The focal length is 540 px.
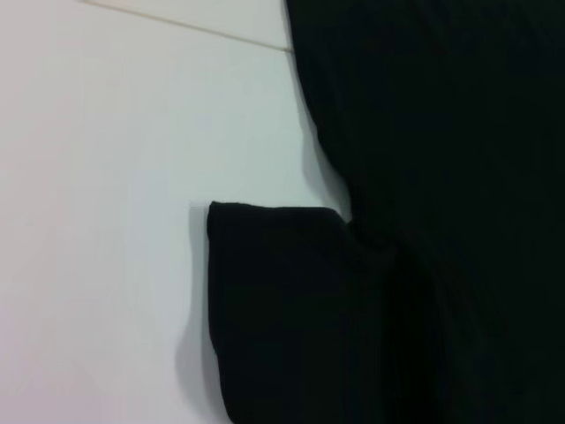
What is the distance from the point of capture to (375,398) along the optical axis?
229 mm

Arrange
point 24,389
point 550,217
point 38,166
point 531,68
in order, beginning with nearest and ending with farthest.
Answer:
1. point 24,389
2. point 38,166
3. point 550,217
4. point 531,68

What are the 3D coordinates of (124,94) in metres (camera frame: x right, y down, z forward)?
(-0.078, -0.062, 0.278)

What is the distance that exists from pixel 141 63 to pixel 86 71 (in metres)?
0.03

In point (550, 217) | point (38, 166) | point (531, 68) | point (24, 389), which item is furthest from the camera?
point (531, 68)

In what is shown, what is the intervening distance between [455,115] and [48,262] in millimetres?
274

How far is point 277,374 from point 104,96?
16.1 cm

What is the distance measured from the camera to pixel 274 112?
314mm

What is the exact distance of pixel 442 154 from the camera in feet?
1.10

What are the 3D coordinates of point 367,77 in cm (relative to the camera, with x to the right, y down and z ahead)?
(6.0, -9.0, 35.3)

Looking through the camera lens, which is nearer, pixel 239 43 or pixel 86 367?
pixel 86 367

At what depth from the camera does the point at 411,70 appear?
14.74 inches

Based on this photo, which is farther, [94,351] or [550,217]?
[550,217]

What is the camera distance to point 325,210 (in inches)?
10.93

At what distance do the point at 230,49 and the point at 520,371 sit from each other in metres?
0.24

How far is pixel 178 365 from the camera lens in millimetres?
206

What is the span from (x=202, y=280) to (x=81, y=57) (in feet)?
0.46

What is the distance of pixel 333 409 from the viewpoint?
0.722 ft

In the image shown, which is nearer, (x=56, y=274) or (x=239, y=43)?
(x=56, y=274)

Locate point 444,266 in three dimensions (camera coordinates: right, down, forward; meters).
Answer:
(0.087, 0.027, 0.280)

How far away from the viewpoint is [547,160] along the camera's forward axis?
0.38m

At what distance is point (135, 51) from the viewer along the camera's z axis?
0.985ft
